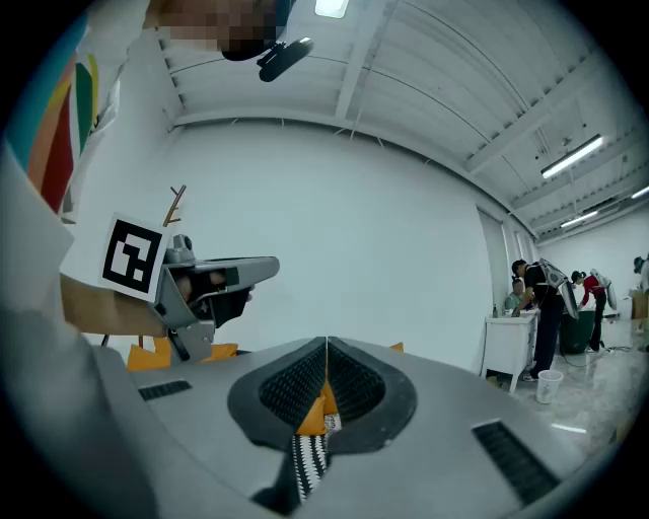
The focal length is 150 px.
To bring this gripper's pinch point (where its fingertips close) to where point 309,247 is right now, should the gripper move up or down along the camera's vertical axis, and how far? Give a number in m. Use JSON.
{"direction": "up", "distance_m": 0.131}

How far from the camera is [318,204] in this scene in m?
1.17

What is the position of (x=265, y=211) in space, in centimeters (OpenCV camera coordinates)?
(-45.9, -35.8, 108.4)

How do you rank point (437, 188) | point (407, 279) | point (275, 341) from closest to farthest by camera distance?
point (275, 341), point (407, 279), point (437, 188)

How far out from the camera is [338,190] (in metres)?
1.24

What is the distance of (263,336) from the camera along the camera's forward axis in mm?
896

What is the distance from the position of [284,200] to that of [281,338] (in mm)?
1001

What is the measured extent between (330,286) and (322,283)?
5.4 centimetres

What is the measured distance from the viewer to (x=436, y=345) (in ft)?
3.58

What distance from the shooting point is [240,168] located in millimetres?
1133

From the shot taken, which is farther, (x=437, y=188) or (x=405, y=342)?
(x=437, y=188)

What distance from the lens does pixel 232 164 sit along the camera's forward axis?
112.8cm

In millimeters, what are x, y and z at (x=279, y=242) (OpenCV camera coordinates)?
(-328, -113, 1049)

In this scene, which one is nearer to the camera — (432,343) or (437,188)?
(432,343)

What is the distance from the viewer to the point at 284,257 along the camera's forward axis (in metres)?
1.03

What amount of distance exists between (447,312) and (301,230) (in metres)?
1.52

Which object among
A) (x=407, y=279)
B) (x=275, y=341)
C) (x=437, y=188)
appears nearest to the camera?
(x=275, y=341)

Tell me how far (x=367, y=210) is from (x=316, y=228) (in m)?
0.48

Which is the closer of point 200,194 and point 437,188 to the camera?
point 200,194

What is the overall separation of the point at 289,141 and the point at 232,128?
72.4 cm

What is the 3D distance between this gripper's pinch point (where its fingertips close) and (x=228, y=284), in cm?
10.2

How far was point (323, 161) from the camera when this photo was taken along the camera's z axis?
1291mm

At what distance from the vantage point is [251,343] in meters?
0.87

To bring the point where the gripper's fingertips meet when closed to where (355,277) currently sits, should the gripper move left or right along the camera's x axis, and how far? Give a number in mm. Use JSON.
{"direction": "right", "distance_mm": 221}

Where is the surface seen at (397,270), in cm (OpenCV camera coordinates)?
(57.6, 9.3, 117.5)

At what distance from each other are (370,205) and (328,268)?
680 mm

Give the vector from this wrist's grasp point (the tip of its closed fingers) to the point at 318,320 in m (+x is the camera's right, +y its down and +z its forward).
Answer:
(-0.040, 0.364, 0.876)
